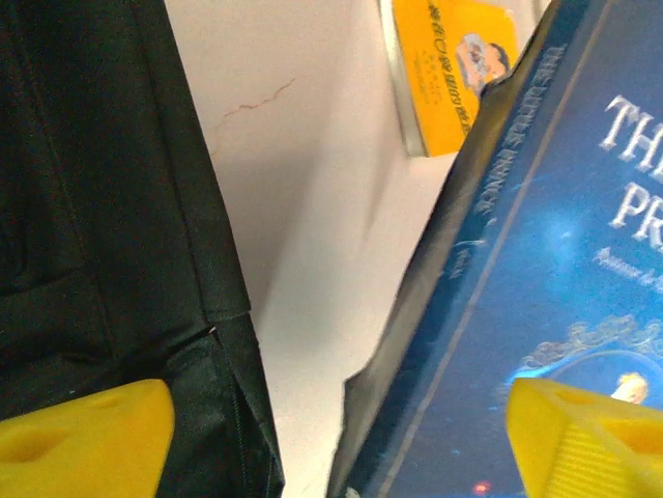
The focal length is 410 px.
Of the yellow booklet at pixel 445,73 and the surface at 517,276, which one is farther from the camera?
yellow booklet at pixel 445,73
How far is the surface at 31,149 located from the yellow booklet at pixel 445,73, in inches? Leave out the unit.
12.9
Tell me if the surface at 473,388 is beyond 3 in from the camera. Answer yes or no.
yes
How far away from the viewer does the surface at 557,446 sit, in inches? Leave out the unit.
2.9
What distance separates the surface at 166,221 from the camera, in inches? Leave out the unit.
6.1
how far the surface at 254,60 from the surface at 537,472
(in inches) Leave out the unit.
9.9
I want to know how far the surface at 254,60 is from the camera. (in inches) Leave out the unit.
9.9
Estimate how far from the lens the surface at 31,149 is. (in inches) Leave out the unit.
5.3
